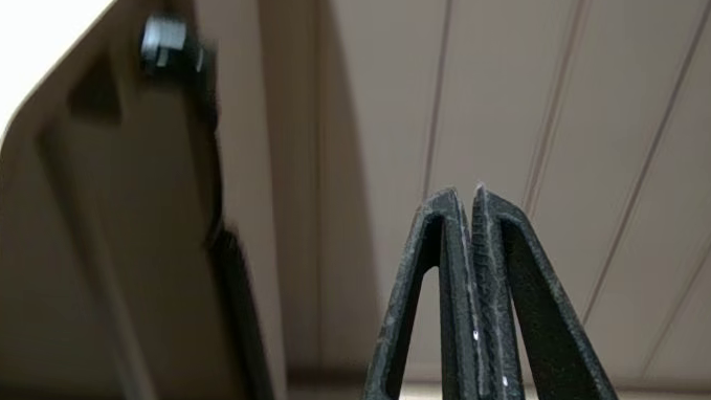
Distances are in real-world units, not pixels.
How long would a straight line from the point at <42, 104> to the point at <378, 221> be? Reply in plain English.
Close to 583 mm.
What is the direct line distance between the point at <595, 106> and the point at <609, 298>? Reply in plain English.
Close to 343 mm.
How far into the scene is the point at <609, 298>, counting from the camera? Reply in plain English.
The point at <609, 298> sits about 920 mm away.
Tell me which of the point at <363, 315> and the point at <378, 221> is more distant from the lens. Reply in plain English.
The point at <363, 315> is the more distant one.
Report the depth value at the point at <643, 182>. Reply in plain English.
769 mm or so.
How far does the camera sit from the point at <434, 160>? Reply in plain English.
Close to 766 mm.
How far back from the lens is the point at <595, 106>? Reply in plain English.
About 699 mm.
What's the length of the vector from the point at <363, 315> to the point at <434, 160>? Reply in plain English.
roughly 309 mm
